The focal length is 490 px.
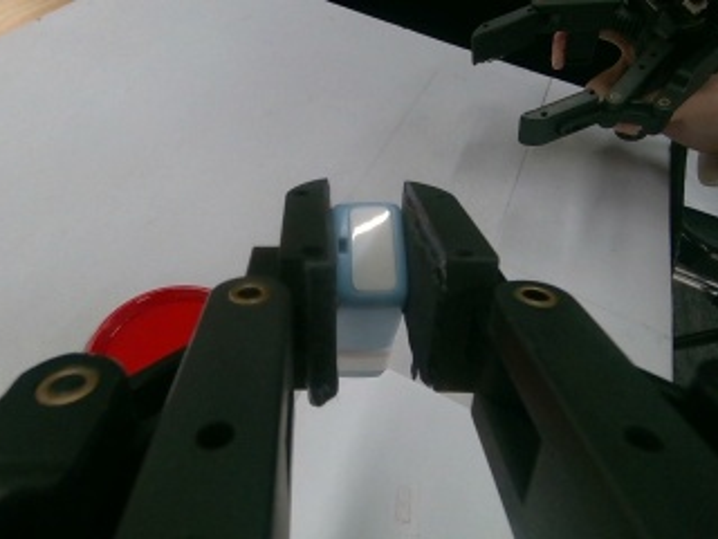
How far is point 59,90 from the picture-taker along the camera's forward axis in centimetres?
32.4

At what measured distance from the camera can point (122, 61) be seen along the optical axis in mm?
360

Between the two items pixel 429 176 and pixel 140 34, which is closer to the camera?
pixel 429 176

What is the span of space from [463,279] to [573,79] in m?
0.473

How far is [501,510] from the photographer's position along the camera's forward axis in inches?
7.91

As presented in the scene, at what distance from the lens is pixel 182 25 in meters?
0.411

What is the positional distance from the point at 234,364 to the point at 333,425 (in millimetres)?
157

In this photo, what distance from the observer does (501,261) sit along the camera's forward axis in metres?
0.294

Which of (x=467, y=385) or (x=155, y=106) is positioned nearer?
(x=467, y=385)

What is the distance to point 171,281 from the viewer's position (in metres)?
0.242

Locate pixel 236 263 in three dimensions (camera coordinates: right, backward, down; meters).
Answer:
(-0.066, -0.256, -0.003)

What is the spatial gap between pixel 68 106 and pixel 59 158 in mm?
56

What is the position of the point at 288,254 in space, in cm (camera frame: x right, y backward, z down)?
(-1.3, -8.8, -0.3)

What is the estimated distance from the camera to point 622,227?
0.335 m

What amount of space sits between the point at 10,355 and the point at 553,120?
289 mm

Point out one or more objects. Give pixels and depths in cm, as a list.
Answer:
- dish (151,326): 20.9 cm

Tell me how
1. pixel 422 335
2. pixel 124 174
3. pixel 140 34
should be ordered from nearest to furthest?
pixel 422 335 < pixel 124 174 < pixel 140 34

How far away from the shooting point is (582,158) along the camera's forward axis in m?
0.382
